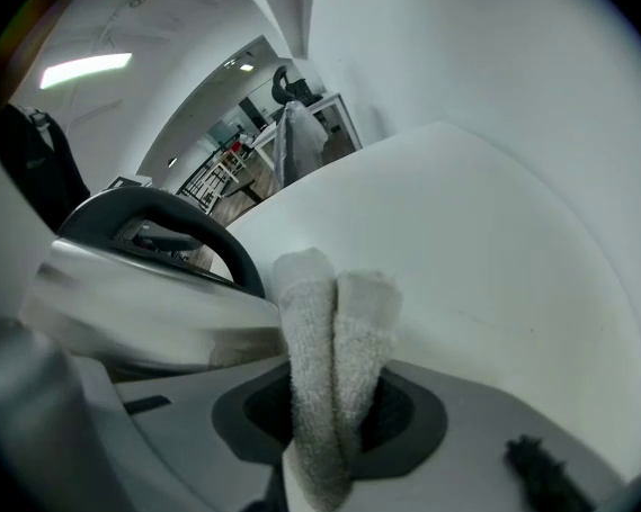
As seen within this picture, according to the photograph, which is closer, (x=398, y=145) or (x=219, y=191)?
(x=398, y=145)

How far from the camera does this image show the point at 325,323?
75mm

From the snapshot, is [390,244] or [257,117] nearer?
[390,244]

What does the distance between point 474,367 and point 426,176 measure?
21.8 cm

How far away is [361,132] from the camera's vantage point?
122.7 centimetres

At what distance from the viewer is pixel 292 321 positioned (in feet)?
0.253

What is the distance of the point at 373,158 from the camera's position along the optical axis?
27.1 cm

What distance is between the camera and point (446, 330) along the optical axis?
10.3 centimetres

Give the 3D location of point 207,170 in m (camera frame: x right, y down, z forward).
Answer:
(-3.348, -2.557, 4.332)

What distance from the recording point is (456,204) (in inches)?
5.82

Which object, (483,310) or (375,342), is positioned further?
(483,310)

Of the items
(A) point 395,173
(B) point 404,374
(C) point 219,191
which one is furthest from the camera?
(C) point 219,191

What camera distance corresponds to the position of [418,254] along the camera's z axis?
14.6 centimetres

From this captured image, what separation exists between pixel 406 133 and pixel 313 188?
0.215m

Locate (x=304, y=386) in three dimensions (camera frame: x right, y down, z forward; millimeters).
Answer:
(-8, 57, 62)

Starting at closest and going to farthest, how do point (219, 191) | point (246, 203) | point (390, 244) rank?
point (390, 244)
point (246, 203)
point (219, 191)

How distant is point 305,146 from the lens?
0.728 m

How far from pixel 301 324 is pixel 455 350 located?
116 millimetres

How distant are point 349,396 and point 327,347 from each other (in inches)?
0.96

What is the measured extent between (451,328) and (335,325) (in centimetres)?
10.0

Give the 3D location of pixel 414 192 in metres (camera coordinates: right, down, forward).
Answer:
(0.113, -0.079, 0.186)

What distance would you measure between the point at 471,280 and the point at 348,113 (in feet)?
5.974

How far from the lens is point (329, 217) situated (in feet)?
0.794
